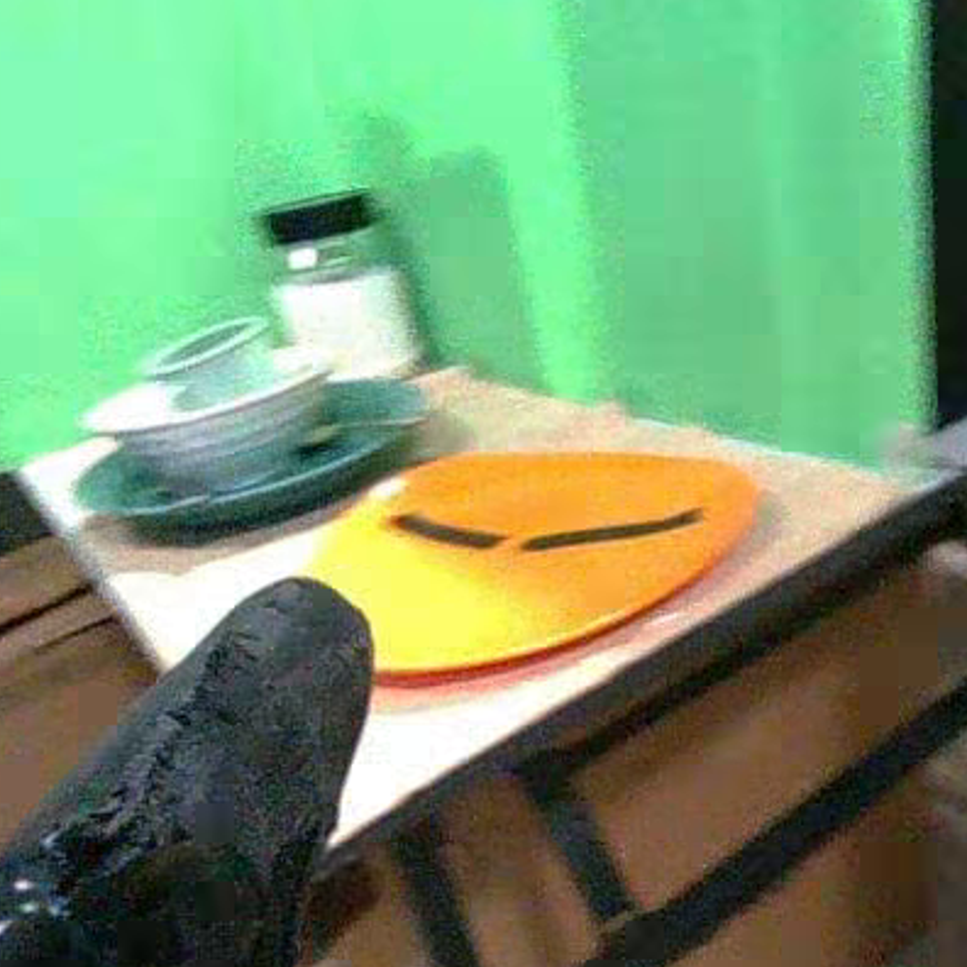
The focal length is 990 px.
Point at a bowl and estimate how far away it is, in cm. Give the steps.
Position in the image: (230, 445)
Opposite edges: (126, 449), (322, 408)
Size in the image = √((322 - 126)² + (449 - 408)²) = 200 px
Real size ≈ 11.5 cm
Distance = focal length × real size / size in the image = 990 × 11.5 / 200 = 56.9 cm
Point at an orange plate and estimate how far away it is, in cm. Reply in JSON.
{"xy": [474, 557], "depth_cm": 47.5}
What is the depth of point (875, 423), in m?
0.490
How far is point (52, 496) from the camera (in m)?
0.696
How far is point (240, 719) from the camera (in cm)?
7.3
